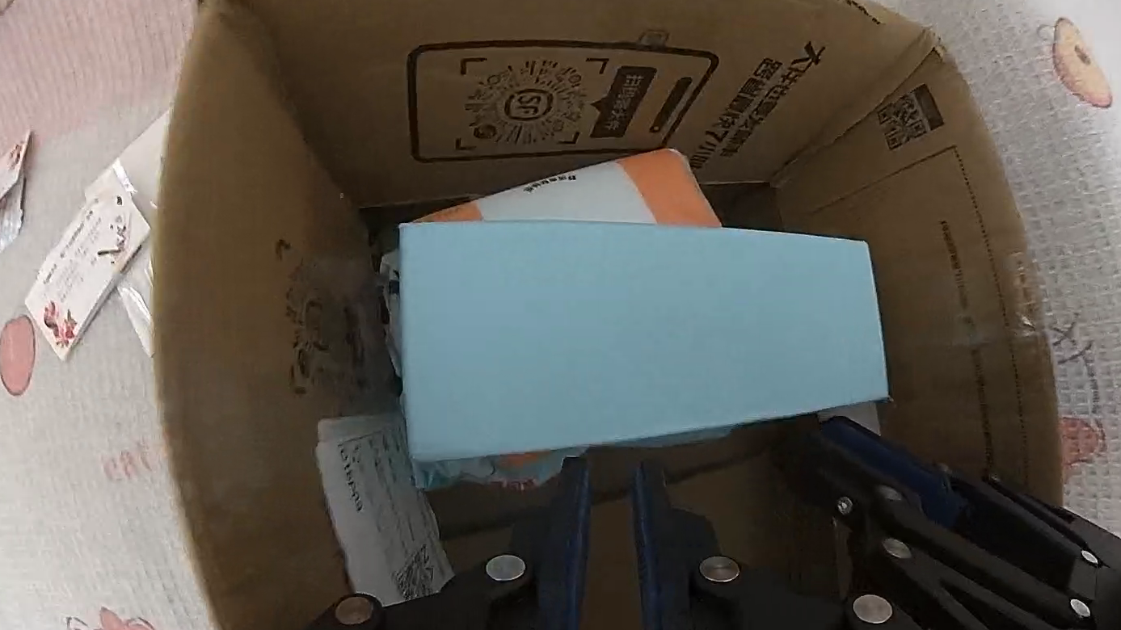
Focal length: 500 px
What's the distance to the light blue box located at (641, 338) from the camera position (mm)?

128 mm

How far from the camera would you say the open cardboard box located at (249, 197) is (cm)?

8.4 cm

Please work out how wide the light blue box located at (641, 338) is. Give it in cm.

5.7 cm

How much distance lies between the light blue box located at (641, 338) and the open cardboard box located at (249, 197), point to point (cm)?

10.2 cm

